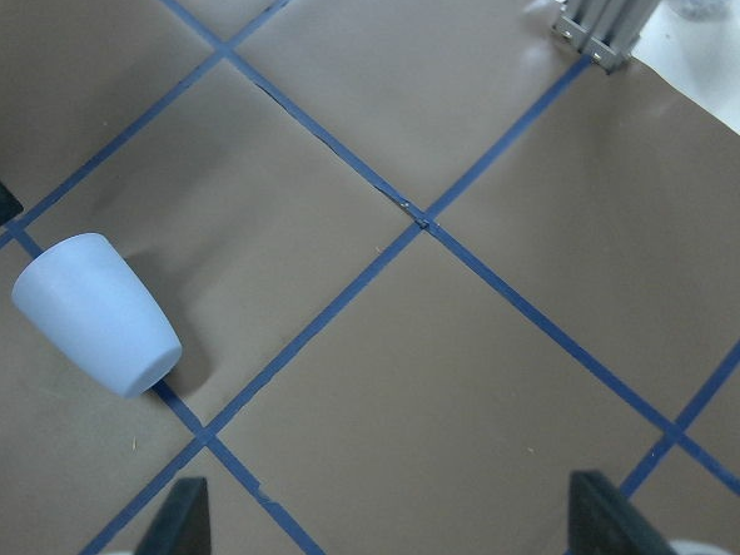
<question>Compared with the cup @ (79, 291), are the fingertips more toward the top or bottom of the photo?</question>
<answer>The fingertips are closer to the bottom edge than the cup @ (79, 291).</answer>
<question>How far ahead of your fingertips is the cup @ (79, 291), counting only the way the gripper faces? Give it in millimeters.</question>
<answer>Roughly 233 mm ahead of the tips.</answer>
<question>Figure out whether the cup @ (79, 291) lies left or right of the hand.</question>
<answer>From what I can see, left.</answer>
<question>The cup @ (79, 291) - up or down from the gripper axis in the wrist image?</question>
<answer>Looks like up.</answer>
